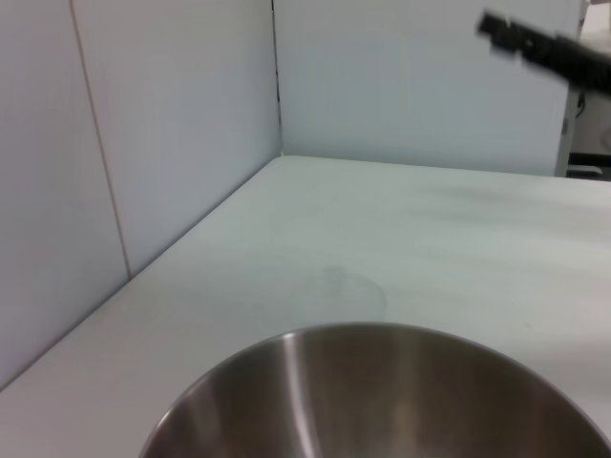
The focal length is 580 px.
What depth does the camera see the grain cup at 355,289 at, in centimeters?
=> 55.1
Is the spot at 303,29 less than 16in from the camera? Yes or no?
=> No.
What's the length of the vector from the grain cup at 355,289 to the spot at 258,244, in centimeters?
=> 13.8
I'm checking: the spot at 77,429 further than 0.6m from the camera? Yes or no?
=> No.
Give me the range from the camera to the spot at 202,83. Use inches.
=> 26.7
